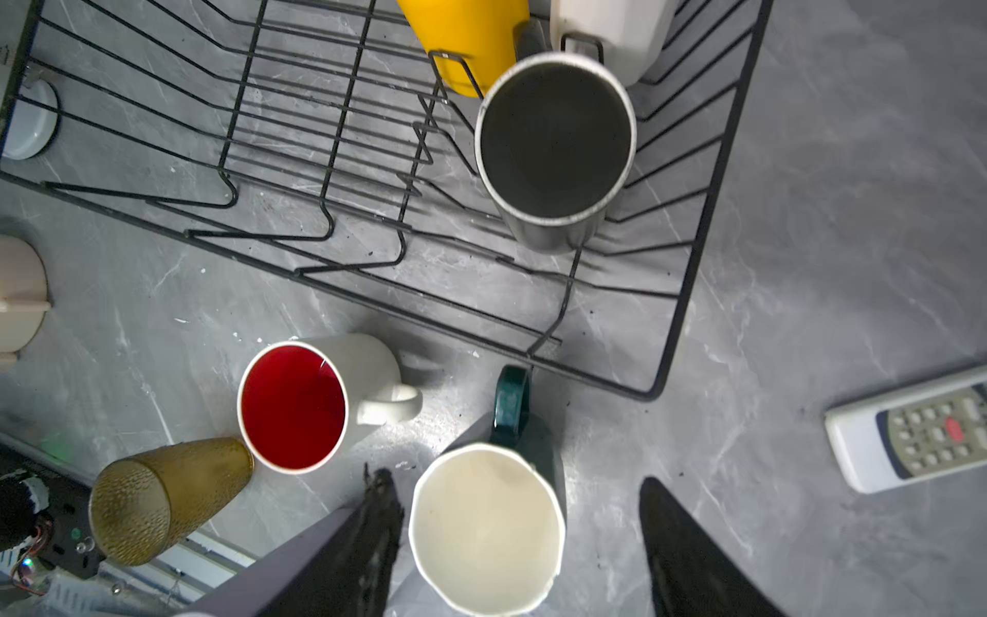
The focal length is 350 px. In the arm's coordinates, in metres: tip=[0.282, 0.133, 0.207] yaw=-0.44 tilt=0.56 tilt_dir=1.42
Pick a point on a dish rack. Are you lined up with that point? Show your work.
Dish rack: at (272, 133)
Going straight down, the gripper lands at: (555, 379)
Gap right in the image ≈ -0.267 m
Gap up in the image ≈ 0.216 m
Image right, in the arm's axes = (cos(yaw), sin(yaw)) = (cos(-0.44), sin(-0.44)) = (0.905, -0.426)
Image up, in the arm's axes = (-sin(yaw), cos(yaw)) = (0.426, 0.905)
Move = gap right × image right + gap up × image up = -0.267 × (0.905, -0.426) + 0.216 × (0.426, 0.905) = (-0.150, 0.309) m
Target = tip + move = (0.282, 0.133) + (-0.150, 0.309) = (0.132, 0.442) m
Length of the move = √((-0.150)² + 0.309²) = 0.343 m
Lined up (within 0.02 m)? 0.343 ≥ 0.02, so no
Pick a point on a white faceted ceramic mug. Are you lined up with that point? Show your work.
White faceted ceramic mug: at (320, 388)
Going straight down, the gripper lands at: (555, 379)
Gap right in the image ≈ -0.206 m
Gap up in the image ≈ -0.009 m
Image right, in the arm's axes = (cos(yaw), sin(yaw)) = (cos(-0.44), sin(-0.44)) = (0.905, -0.426)
Image up, in the arm's axes = (-sin(yaw), cos(yaw)) = (0.426, 0.905)
Move = gap right × image right + gap up × image up = -0.206 × (0.905, -0.426) + (-0.009) × (0.426, 0.905) = (-0.190, 0.080) m
Target = tip + move = (0.282, 0.133) + (-0.190, 0.080) = (0.092, 0.213) m
Length of the move = √((-0.190)² + 0.080²) = 0.206 m
Lined up (within 0.02 m)? 0.206 ≥ 0.02, so no
